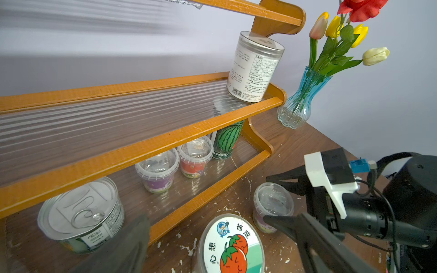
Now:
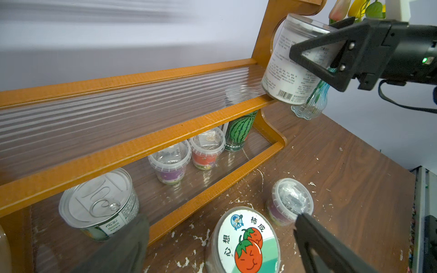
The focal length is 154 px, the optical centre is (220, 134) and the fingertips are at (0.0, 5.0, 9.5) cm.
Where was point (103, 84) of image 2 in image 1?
[91, 93]
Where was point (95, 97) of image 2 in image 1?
[82, 105]
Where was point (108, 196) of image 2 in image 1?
[92, 205]
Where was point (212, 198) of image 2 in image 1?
[200, 206]
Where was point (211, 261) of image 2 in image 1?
[197, 270]
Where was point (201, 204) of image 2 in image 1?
[189, 213]
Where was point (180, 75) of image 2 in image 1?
[169, 85]
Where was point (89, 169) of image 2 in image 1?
[73, 178]
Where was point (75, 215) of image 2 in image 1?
[55, 226]
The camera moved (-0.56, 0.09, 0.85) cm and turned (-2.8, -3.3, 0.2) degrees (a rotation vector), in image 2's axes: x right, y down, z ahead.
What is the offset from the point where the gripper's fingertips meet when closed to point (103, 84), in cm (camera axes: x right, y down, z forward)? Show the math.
In image 1: (91, 93)
Lens distortion: small
Corrected for the turn = (91, 93) rotated by (2.8, 3.3, -0.2) degrees = (104, 87)
Parallax in y = 87 - 84 = 3 px, too small to triangulate
Depth by eye ≈ 21.3 cm
Right of the camera ≈ -16.2 cm
Down from the camera ≈ -6.5 cm
From the fingertips = (right, down, depth) - fingertips = (-16.2, -6.5, 21.3) - (0.0, 5.0, 9.5) = (-16.2, -11.5, 11.8) cm
Between the fingers? no
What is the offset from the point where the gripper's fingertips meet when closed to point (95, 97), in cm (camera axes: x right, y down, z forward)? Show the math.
In image 1: (82, 105)
Lens distortion: small
Corrected for the turn = (82, 105) rotated by (2.8, 3.3, -0.2) degrees = (96, 99)
Parallax in y = 99 - 97 = 2 px, too small to triangulate
Depth by eye ≈ 20.2 cm
Right of the camera ≈ -16.4 cm
Down from the camera ≈ -4.6 cm
From the fingertips = (right, down, depth) - fingertips = (-16.4, -4.6, 20.2) - (0.0, 5.0, 9.5) = (-16.4, -9.6, 10.7) cm
Between the fingers? no
